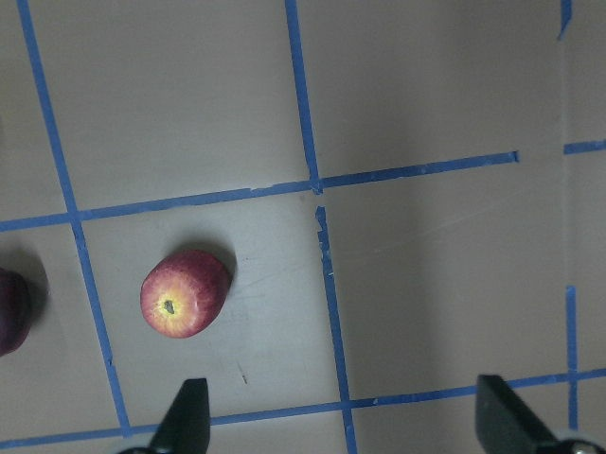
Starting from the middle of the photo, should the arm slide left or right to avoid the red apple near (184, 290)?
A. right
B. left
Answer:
A. right
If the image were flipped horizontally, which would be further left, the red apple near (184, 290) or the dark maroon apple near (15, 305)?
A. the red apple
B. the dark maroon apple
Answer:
A. the red apple
